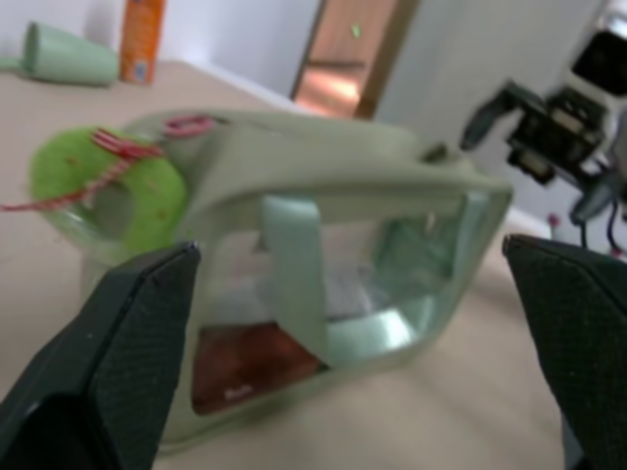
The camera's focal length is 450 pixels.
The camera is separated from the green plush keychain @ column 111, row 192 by 18.9 cm.
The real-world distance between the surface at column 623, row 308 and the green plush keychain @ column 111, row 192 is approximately 18.3 cm.
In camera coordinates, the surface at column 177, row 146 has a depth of 19.6 cm.
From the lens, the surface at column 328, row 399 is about 28.4 cm away.
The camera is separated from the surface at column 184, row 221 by 17.3 cm.
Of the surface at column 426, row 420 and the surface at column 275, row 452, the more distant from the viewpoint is the surface at column 426, row 420.
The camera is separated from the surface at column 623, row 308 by 6.5 cm.
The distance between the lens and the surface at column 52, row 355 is 6.1 cm.
